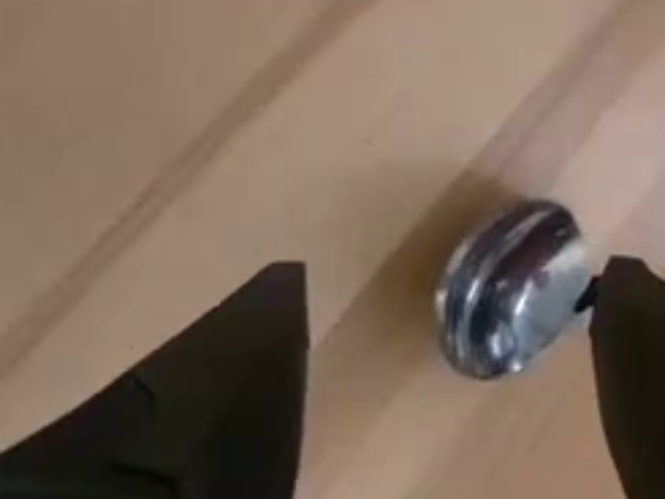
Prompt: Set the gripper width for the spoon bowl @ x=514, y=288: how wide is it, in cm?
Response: Approximately 3.9 cm.

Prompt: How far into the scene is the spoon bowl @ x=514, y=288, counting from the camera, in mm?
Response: Approximately 171 mm.

